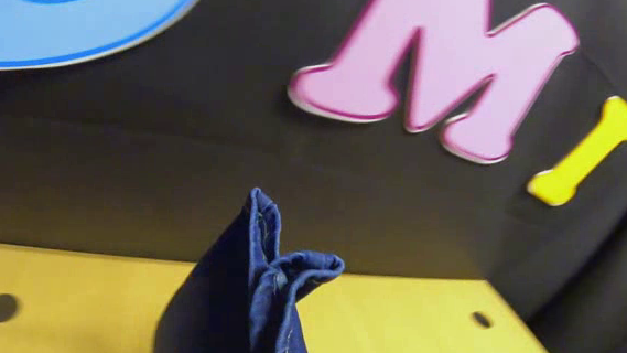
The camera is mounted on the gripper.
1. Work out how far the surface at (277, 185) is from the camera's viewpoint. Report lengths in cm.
About 42.2cm.
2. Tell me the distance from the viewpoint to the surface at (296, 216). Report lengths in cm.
It's about 46.2cm away.
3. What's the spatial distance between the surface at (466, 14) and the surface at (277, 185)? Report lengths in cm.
My estimate is 32.1cm.
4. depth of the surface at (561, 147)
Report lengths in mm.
About 487mm.
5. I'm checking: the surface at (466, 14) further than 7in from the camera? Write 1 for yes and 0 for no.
1
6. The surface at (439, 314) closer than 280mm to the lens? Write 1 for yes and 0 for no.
0
